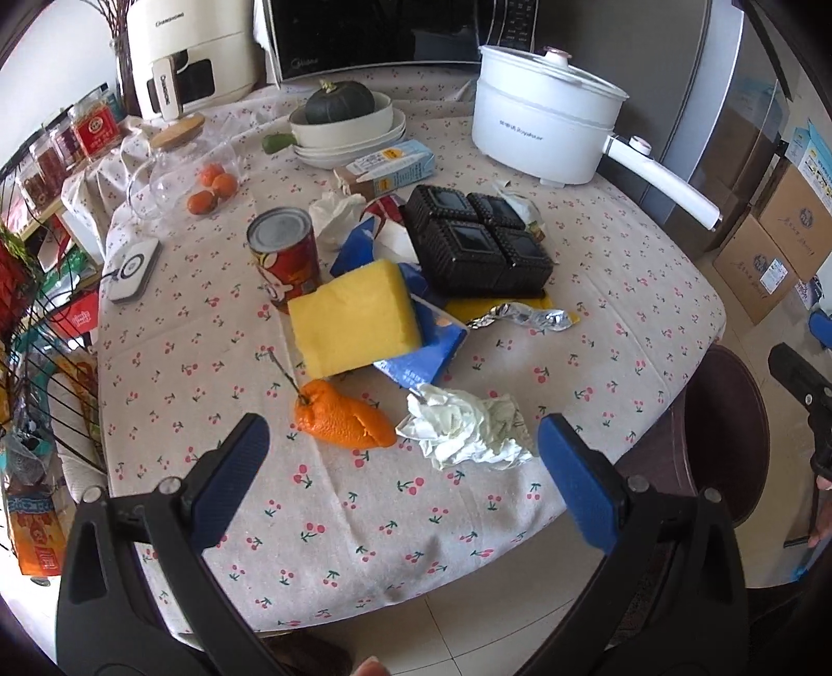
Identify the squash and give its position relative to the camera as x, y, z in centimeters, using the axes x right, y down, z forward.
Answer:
(-8.3, -29.6, 34.0)
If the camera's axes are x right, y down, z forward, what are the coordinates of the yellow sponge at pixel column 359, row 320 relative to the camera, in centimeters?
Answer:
(-2.7, -0.4, 19.9)
